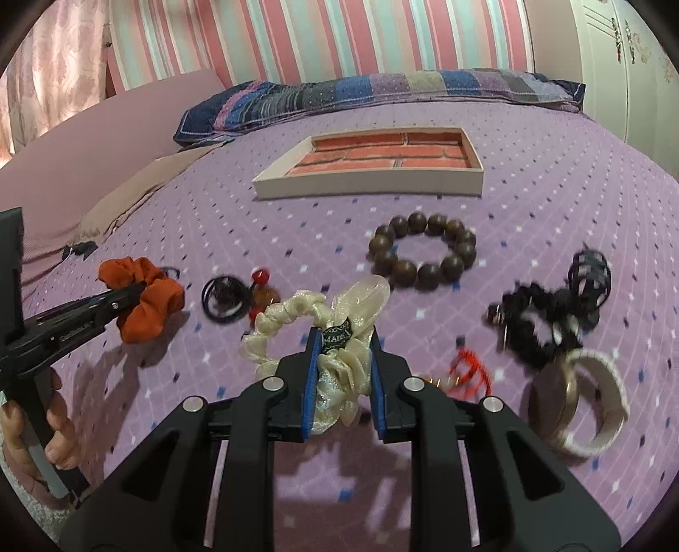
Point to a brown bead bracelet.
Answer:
(422,250)

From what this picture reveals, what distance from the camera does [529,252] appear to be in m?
0.194

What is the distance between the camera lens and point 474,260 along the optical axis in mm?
195

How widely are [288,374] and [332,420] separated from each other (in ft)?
0.123

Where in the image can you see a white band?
(582,411)

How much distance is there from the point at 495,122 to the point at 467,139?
0.333m

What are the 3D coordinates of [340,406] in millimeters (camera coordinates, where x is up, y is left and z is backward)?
(-54, -1, -95)

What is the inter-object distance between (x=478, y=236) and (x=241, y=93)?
64.47 inches

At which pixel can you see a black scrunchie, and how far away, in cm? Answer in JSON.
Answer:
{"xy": [538, 322], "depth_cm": 14.4}

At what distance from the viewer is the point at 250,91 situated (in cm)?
130.4

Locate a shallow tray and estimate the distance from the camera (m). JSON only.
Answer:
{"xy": [369, 187], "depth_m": 0.327}

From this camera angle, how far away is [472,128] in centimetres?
51.6

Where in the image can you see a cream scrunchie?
(314, 327)

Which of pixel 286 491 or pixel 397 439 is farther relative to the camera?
pixel 286 491

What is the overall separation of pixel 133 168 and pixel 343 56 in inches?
56.15

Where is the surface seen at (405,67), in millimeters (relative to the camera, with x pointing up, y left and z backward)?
(1311, -430, -1280)

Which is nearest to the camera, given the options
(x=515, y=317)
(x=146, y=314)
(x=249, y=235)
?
(x=515, y=317)

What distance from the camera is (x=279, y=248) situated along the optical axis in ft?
0.906

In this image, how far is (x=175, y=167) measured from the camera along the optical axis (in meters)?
0.838

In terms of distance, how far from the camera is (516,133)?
1.525 ft

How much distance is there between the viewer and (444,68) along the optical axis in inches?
47.88

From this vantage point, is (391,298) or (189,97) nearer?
(391,298)
